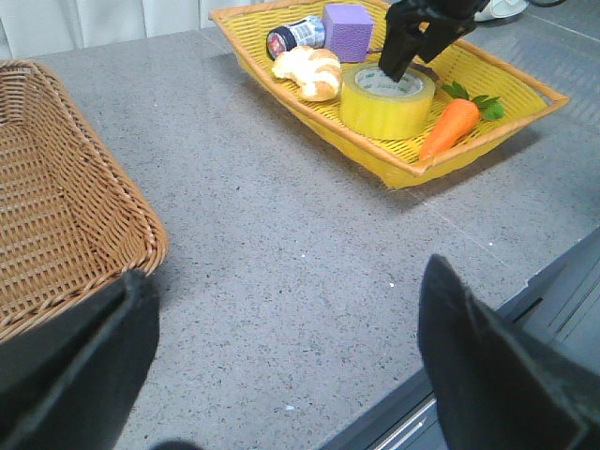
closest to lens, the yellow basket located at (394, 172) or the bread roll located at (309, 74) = The yellow basket.
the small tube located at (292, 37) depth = 64.4 centimetres.
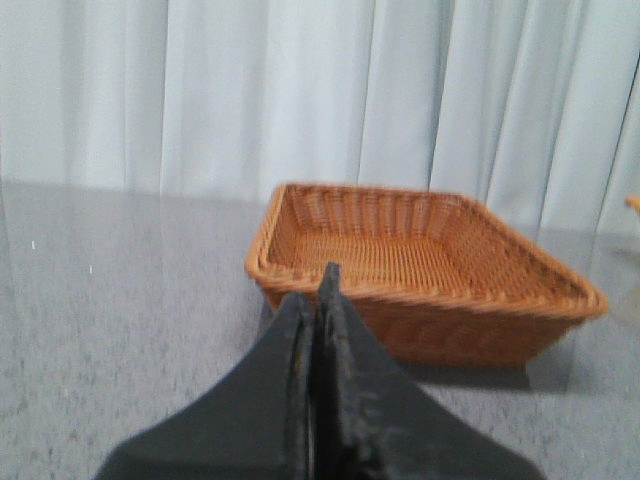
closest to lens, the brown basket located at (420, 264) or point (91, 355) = Point (91, 355).
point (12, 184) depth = 78.3 centimetres.
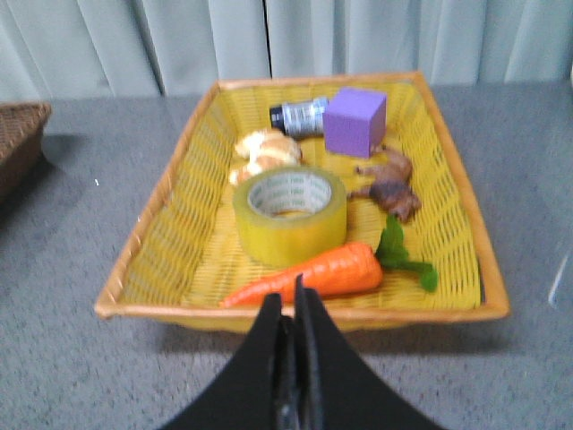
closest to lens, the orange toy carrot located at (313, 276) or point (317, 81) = The orange toy carrot located at (313, 276).
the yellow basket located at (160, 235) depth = 40.1 centimetres.
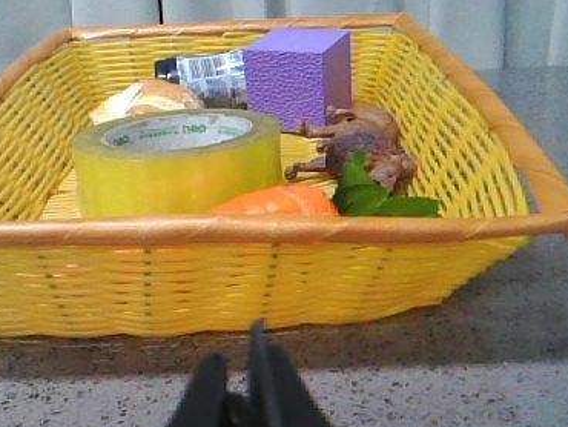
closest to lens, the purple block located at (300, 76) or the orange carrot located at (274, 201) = The orange carrot.
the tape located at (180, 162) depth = 35.0 centimetres.
